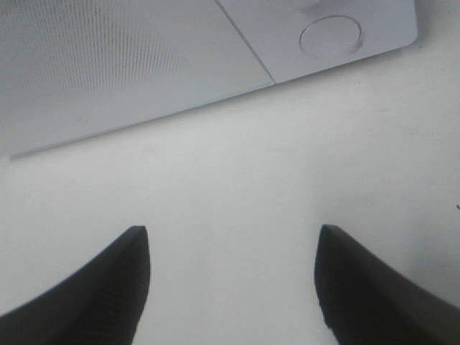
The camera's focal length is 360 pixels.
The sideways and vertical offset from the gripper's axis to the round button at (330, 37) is 6.3 cm right and 6.3 cm up.
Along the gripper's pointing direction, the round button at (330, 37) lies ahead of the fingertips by 12.5 cm.
